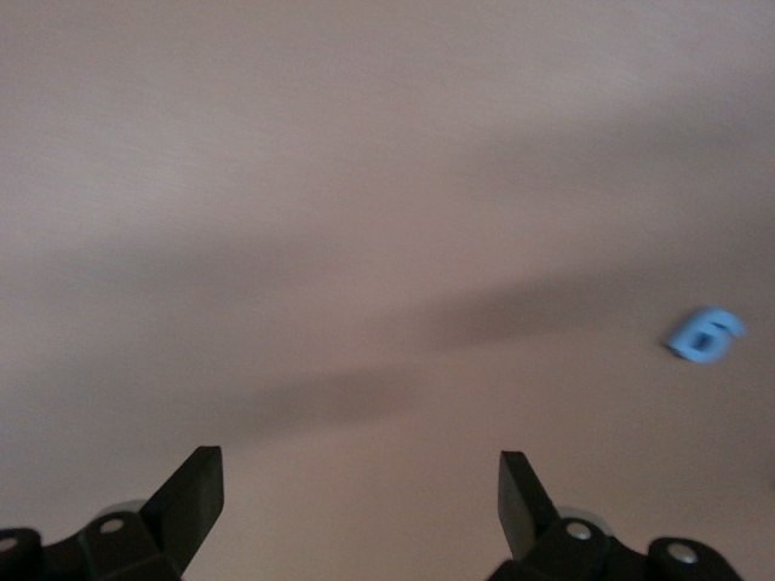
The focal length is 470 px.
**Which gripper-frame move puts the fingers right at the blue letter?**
right 18.7 cm / up 3.1 cm / forward 10.1 cm

